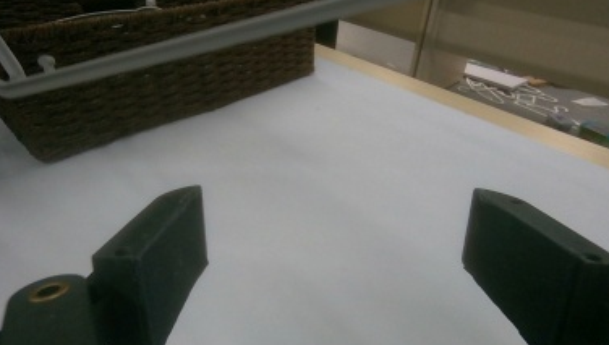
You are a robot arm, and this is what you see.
> How much distance lies between the basket seen at column 161, row 85 and the spot at column 284, row 297, point to point in inches?
10.7 in
> Tell me the distance from the viewpoint to the basket seen at column 161, row 85. Answer in inches.
15.2 in
> Is the camera closer to the spot at column 441, row 172 than to the spot at column 339, row 339?
Nope
